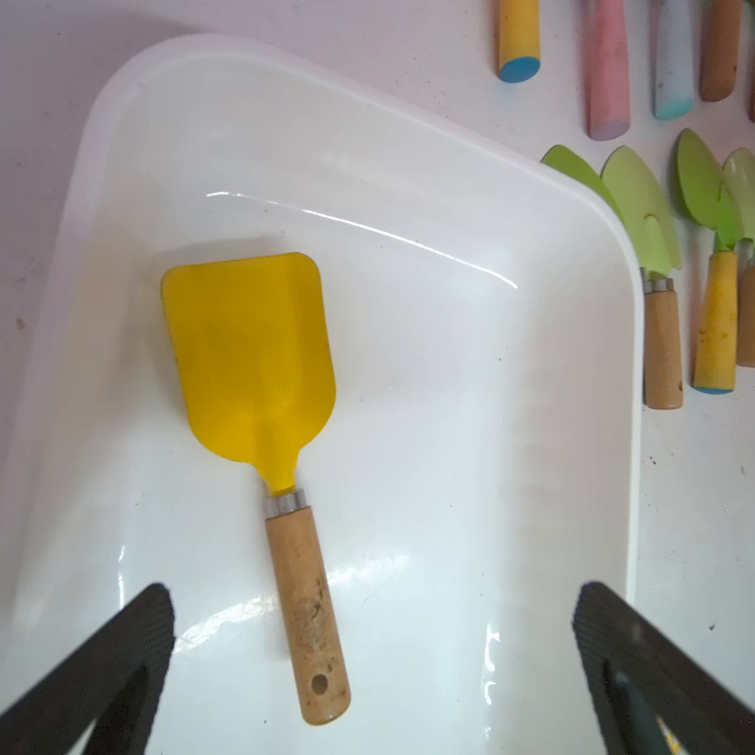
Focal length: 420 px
The storage box at column 520, row 404 is on the left or the right of the end effector? Use a full sentence.
To center on the storage box at column 520, row 404, the arm must translate right.
What's the approach-axis offset to the storage box at column 520, row 404 from the fingertips? Use centimetres. Use a full sentence.
Along where the gripper points, the separation between its tips and the storage box at column 520, row 404 is 15.7 cm.
Is 20 cm more than the distance from the fingertips to the yellow shovel at column 250, row 353?
Yes.
